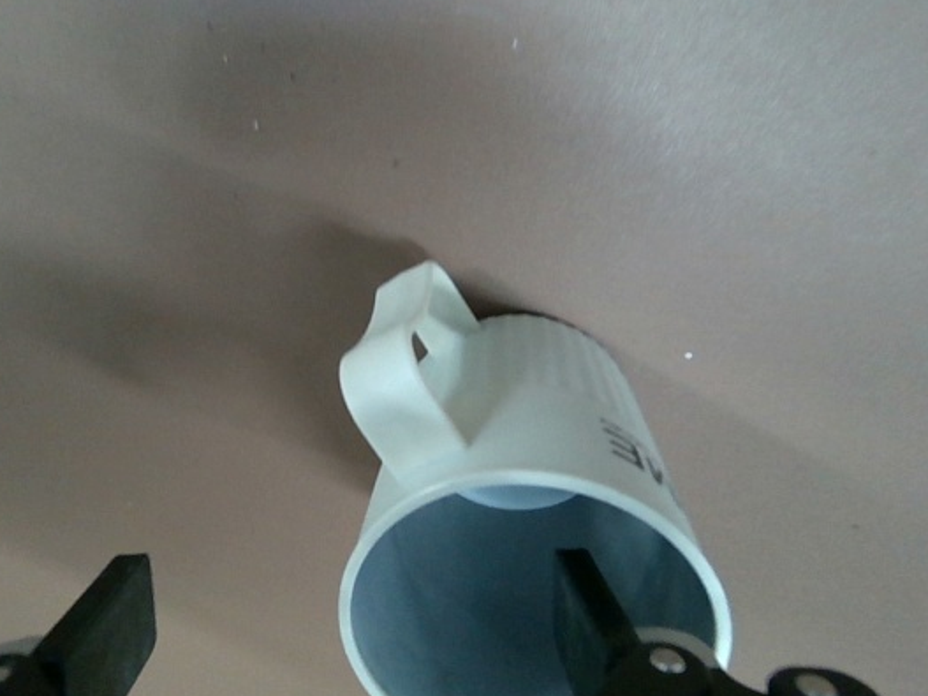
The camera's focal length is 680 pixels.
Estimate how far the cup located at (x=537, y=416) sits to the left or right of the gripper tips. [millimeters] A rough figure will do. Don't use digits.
forty-two millimetres to the right
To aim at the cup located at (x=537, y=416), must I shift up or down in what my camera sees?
up
